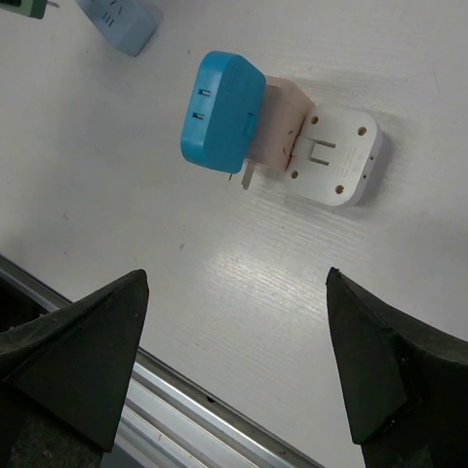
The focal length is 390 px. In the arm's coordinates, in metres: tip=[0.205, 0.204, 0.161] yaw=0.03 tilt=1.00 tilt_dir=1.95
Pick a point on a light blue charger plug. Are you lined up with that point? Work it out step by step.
Light blue charger plug: at (122, 19)
Where the gripper would land, going straight down: (343, 263)
Offset right in the picture ≈ -0.195 m
Offset up in the picture ≈ 0.225 m
Picture right, in the arm's axes = (cos(yaw), sin(yaw)) = (cos(0.03), sin(0.03)) = (1.000, 0.030)
Picture up, in the arm's axes = (-sin(yaw), cos(yaw)) = (-0.030, 1.000)
Move = offset right * picture right + offset up * picture up = -0.195 * (1.000, 0.030) + 0.225 * (-0.030, 1.000) = (-0.202, 0.219) m
Goal = tip + move = (0.205, 0.204) + (-0.202, 0.219) = (0.003, 0.423) m
Length of the move = sqrt((-0.202)^2 + 0.219^2) = 0.298 m
Lined up (within 0.02 m)? 0.298 >= 0.02, so no
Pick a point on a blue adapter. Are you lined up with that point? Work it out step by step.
Blue adapter: at (228, 88)
Where the gripper would land, going straight down: (343, 263)
Offset right in the picture ≈ -0.031 m
Offset up in the picture ≈ 0.099 m
Picture right, in the arm's axes = (cos(yaw), sin(yaw)) = (cos(0.03), sin(0.03)) = (1.000, 0.030)
Picture up, in the arm's axes = (-sin(yaw), cos(yaw)) = (-0.030, 1.000)
Move = offset right * picture right + offset up * picture up = -0.031 * (1.000, 0.030) + 0.099 * (-0.030, 1.000) = (-0.034, 0.098) m
Goal = tip + move = (0.205, 0.204) + (-0.034, 0.098) = (0.171, 0.302) m
Length of the move = sqrt((-0.034)^2 + 0.098^2) = 0.104 m
Lined up (within 0.02 m)? 0.104 >= 0.02, so no
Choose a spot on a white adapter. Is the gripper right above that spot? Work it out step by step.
White adapter: at (336, 146)
Where the gripper would land, going straight down: (343, 263)
Offset right in the picture ≈ 0.005 m
Offset up in the picture ≈ 0.079 m
Picture right, in the arm's axes = (cos(yaw), sin(yaw)) = (cos(0.03), sin(0.03)) = (1.000, 0.030)
Picture up, in the arm's axes = (-sin(yaw), cos(yaw)) = (-0.030, 1.000)
Move = offset right * picture right + offset up * picture up = 0.005 * (1.000, 0.030) + 0.079 * (-0.030, 1.000) = (0.003, 0.079) m
Goal = tip + move = (0.205, 0.204) + (0.003, 0.079) = (0.208, 0.283) m
Length of the move = sqrt(0.003^2 + 0.079^2) = 0.079 m
Lined up (within 0.02 m)? 0.079 >= 0.02, so no
